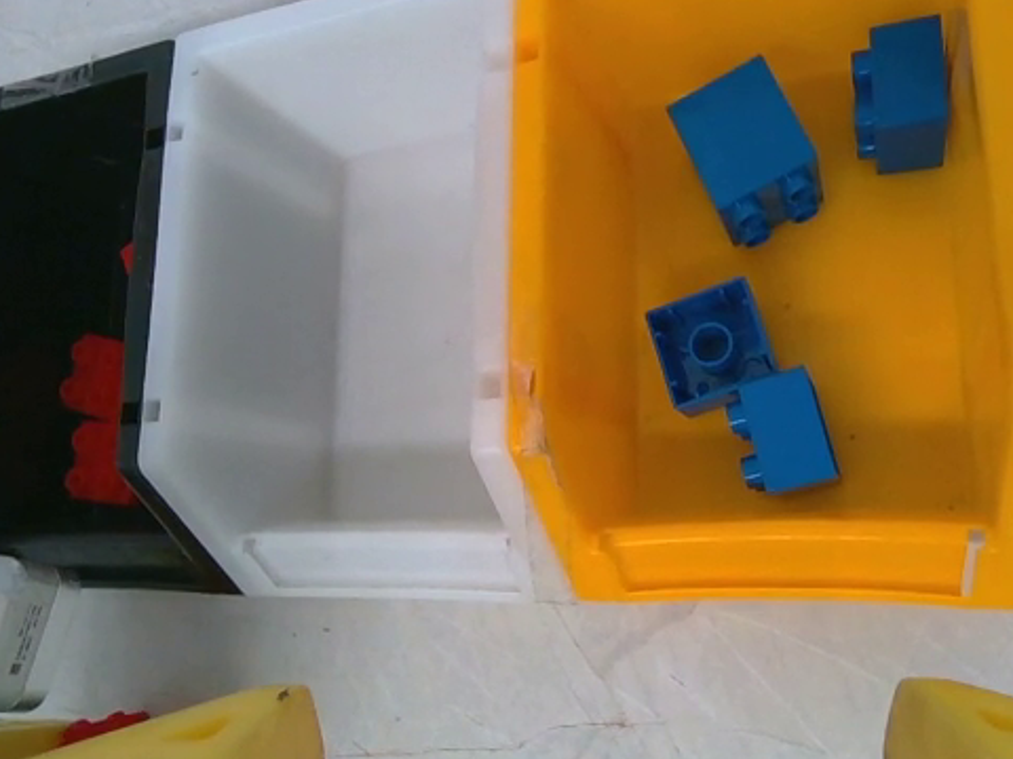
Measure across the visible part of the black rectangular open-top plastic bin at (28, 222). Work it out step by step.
Real size ≈ 17.9 cm
Opposite edges: (25, 82), (83, 581)
Size in pixels = √((83 − 25)² + (581 − 82)²) = 502 px
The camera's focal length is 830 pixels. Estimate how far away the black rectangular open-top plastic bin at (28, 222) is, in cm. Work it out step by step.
Depth = focal length × real size / size in pixels = 830 × 17.9 / 502 = 29.6 cm
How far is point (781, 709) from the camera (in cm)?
24.6
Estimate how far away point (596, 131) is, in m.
0.247
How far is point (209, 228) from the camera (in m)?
0.254
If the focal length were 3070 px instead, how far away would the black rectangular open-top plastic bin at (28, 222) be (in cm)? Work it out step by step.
Depth = focal length × real size / size in pixels = 3070 × 17.9 / 502 = 109.5 cm
